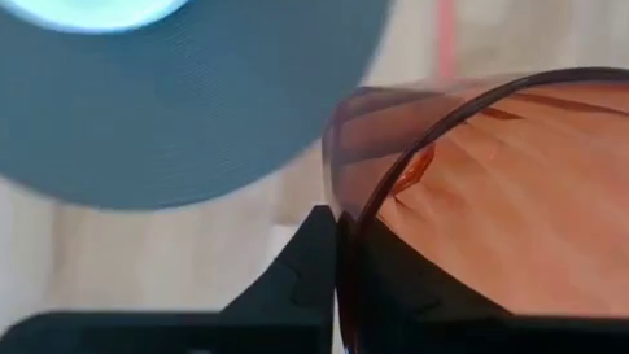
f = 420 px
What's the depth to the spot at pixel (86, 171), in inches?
Somewhere near 11.2 inches.
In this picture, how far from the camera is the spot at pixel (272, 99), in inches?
Looks like 11.8 inches.
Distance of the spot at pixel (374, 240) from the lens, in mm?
The depth is 86 millimeters.
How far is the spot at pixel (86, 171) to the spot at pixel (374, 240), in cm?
26.2 centimeters
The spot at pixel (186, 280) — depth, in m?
Looks like 0.299 meters.
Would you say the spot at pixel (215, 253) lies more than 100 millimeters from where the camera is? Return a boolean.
True
